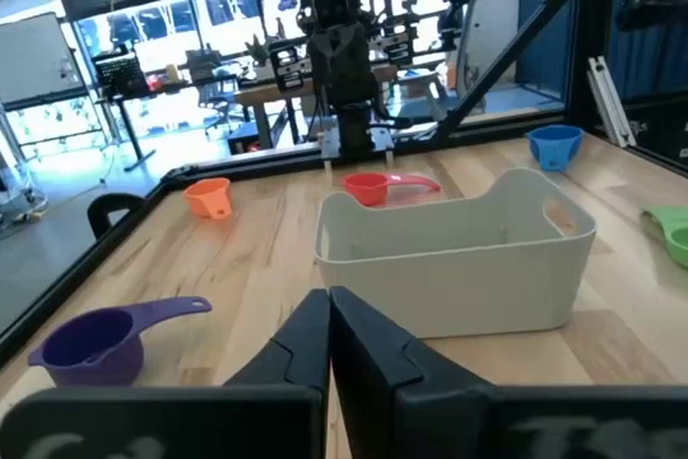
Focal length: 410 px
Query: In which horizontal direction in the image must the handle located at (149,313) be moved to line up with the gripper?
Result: right
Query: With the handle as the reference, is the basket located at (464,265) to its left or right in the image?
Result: right
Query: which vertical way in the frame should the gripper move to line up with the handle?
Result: down
